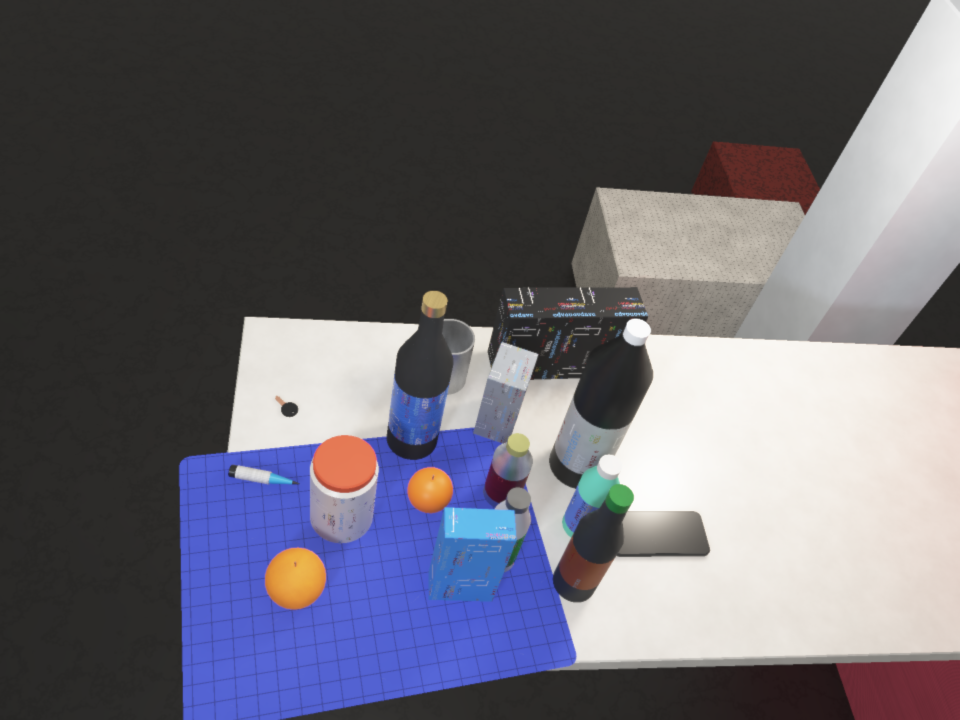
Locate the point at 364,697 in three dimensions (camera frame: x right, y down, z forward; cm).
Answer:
(-13.8, 40.4, 101.9)

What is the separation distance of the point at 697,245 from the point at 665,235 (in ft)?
0.309

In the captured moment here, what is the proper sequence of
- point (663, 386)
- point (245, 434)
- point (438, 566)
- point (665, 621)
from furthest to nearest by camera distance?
point (663, 386), point (245, 434), point (665, 621), point (438, 566)

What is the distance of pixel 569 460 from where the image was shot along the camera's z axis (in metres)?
1.214

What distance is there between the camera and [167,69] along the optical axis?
121.07 inches

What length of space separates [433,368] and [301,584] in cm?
31.1

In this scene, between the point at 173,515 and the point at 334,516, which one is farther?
the point at 173,515

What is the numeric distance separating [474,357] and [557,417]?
169 mm

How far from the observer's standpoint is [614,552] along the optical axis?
40.85 inches

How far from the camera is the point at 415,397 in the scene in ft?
3.698

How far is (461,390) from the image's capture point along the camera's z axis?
1.338m

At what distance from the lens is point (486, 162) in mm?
3019

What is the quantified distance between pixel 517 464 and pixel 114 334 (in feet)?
5.118

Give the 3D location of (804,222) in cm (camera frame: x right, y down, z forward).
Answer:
(75.8, -32.1, 198.6)

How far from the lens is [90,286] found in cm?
238.0

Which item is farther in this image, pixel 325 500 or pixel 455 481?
pixel 455 481

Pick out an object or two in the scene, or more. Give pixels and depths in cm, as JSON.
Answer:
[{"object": "bottle", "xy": [591, 491], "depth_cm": 111.4}]

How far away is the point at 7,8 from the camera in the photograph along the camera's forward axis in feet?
10.370
